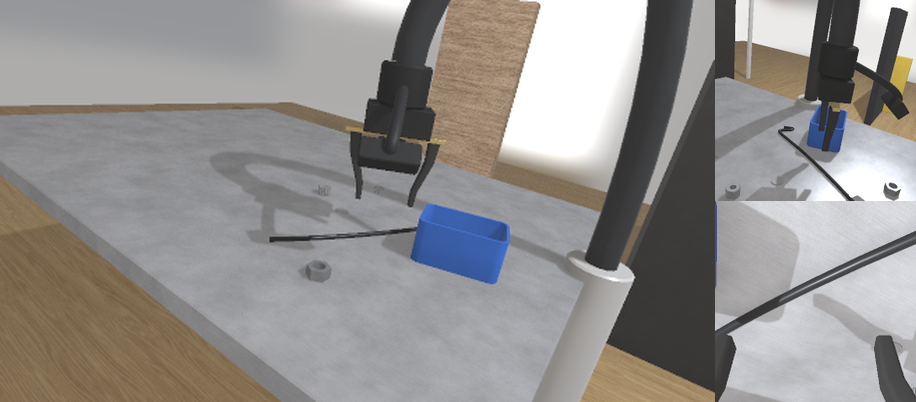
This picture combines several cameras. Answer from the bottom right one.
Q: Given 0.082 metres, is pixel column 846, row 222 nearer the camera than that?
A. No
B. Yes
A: A. No
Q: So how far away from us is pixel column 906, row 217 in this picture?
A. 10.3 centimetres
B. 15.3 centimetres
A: B. 15.3 centimetres
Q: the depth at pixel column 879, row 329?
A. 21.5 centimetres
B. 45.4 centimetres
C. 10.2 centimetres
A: A. 21.5 centimetres
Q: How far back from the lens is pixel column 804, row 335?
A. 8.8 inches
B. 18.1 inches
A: A. 8.8 inches
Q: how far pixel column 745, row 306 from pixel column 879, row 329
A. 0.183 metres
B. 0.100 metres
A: B. 0.100 metres
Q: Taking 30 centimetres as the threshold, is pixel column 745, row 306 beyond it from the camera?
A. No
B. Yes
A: A. No
